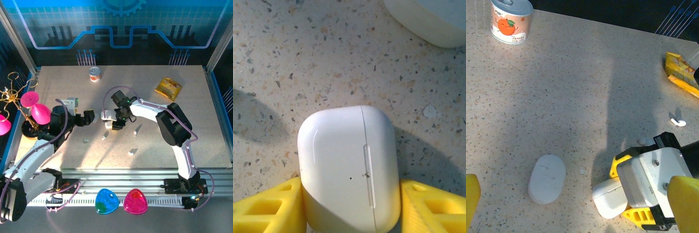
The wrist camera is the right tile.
Prompt: To grasp the closed white oval plastic case near 547,179, what opening width is needed?
A. 8.5 cm B. 17.4 cm C. 4.2 cm D. 35.5 cm
Response: C.

Prompt: Need the closed white oval plastic case near 547,179's length.
A. 10.5 cm B. 6.0 cm
Response: B.

Prompt: Between the closed white oval plastic case near 547,179 and the speckled bench near 488,107, what's closest to the camera?
A. the speckled bench B. the closed white oval plastic case
Response: B.

Prompt: Who's closer to the camera, the orange fruit label near 510,20 or the yellow snack packet near 684,73?
A. the yellow snack packet B. the orange fruit label
Response: B.

